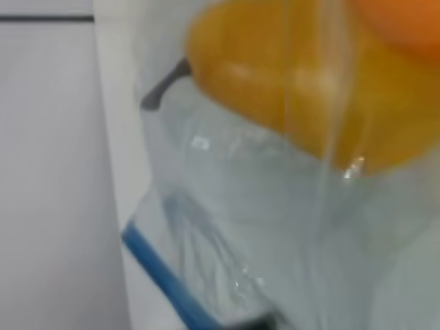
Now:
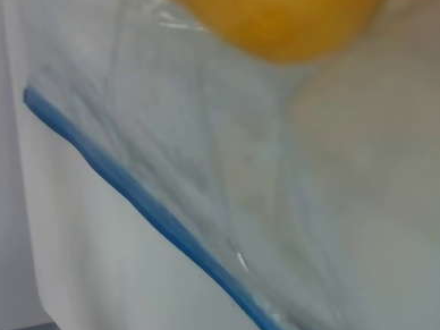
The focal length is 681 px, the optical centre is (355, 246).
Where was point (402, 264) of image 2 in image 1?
out of view
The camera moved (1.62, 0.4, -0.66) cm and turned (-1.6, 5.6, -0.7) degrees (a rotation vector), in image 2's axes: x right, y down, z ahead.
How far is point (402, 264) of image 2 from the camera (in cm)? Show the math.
Match in image 1: out of view, so can't triangulate
Estimated depth ≈ 25.4 cm
